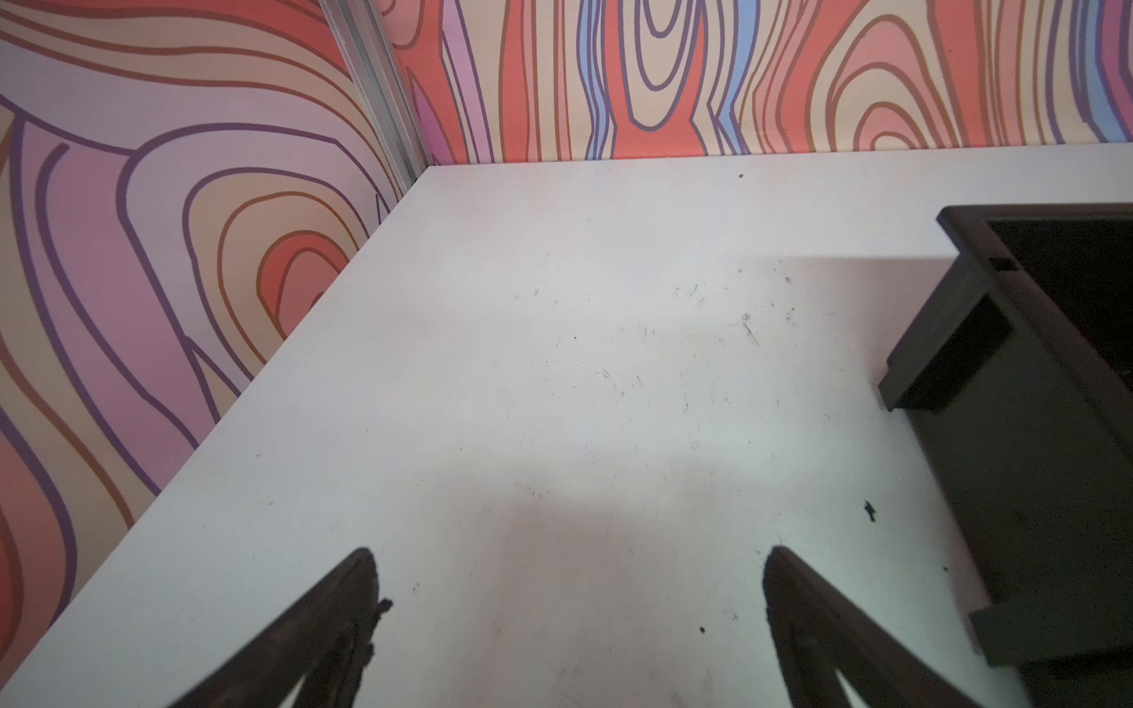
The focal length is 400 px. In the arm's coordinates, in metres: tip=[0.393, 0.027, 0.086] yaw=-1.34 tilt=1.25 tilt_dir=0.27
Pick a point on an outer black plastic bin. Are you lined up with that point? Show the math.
Outer black plastic bin: pixel (1009, 377)
Going straight down, the gripper lands at: (588, 647)
Offset right in the picture: about 0.146 m
Offset up in the picture: about 0.055 m
Picture right, in the arm's axes = (cos(yaw), sin(yaw)) = (cos(-1.34), sin(-1.34)) = (0.229, -0.973)
Picture up, in the arm's axes = (-sin(yaw), cos(yaw)) = (0.973, 0.229)
Move = offset right * picture right + offset up * picture up = 0.146 * (0.229, -0.973) + 0.055 * (0.973, 0.229) = (0.087, -0.129) m
New position = tip + move = (0.393, 0.027) + (0.087, -0.129) = (0.480, -0.102) m
Length of the move = sqrt(0.087^2 + (-0.129)^2) = 0.156 m
Lined up (within 0.02 m)? 0.156 >= 0.02, so no
